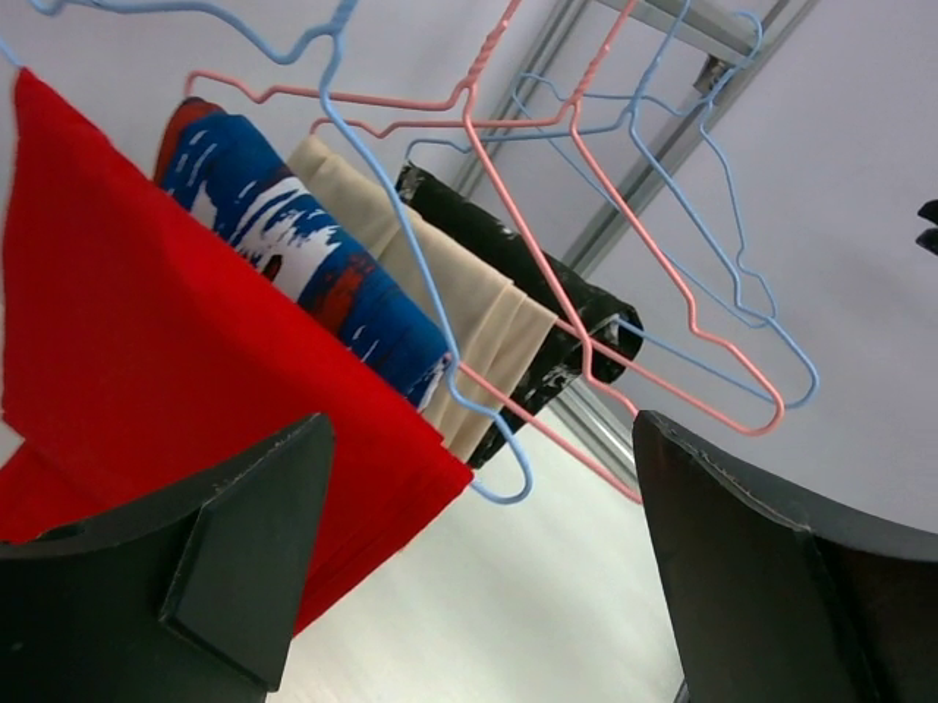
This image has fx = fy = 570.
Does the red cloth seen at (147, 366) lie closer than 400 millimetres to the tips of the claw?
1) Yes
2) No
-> 1)
